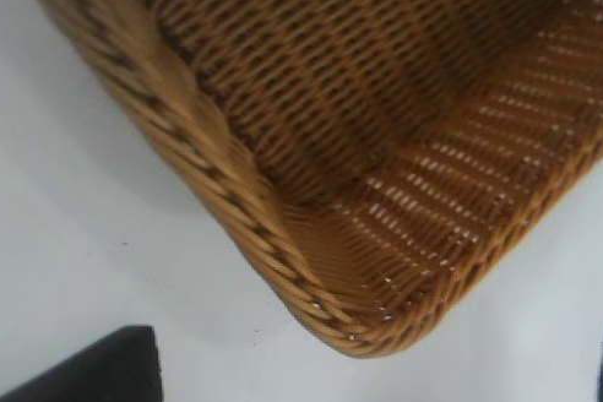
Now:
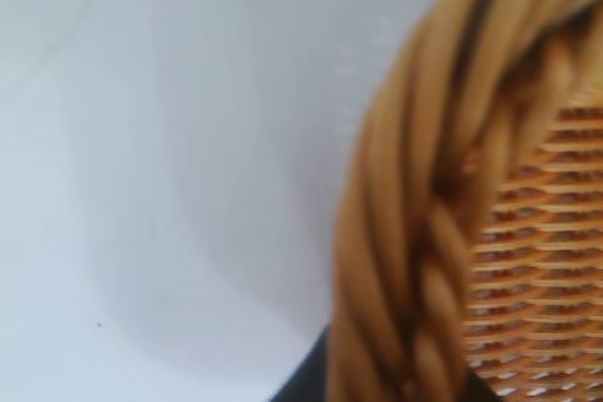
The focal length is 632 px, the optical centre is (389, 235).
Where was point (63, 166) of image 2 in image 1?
[23, 28]
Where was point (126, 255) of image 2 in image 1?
[83, 93]
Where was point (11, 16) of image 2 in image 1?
out of view
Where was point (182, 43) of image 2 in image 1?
out of view
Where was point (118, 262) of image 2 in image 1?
[78, 99]
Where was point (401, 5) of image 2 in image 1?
out of view
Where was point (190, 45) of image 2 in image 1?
out of view
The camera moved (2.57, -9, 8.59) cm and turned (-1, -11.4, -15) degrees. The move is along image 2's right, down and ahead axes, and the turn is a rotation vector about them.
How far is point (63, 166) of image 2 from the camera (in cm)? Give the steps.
Match in image 1: (23, 28)
Lens distortion: small
With the camera's turn undone = (23, 28) rotated by (1, 11.4, 15) degrees = (233, -33)
Disparity in y = -33 - 166 = -199 px
Pixels from centre = -33 - 235 = -268 px
Depth = (focal length * move down - pixels from centre * move ahead) / disparity = (632 * (-9) - (-268) * 8.59) / (-199) = (-5688 - (-2302.12)) / (-199) = -3385.88 / (-199) = 17.0 cm
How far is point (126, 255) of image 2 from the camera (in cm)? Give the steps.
Match in image 1: (83, 93)
Lens distortion: small
With the camera's turn undone = (83, 93) rotated by (1, 11.4, 15) degrees = (268, 37)
Disparity in y = 37 - 255 = -218 px
Pixels from centre = 37 - 235 = -198 px
Depth = (focal length * move down - pixels from centre * move ahead) / disparity = (632 * (-9) - (-198) * 8.59) / (-218) = (-5688 - (-1700.82)) / (-218) = -3987.18 / (-218) = 18.3 cm
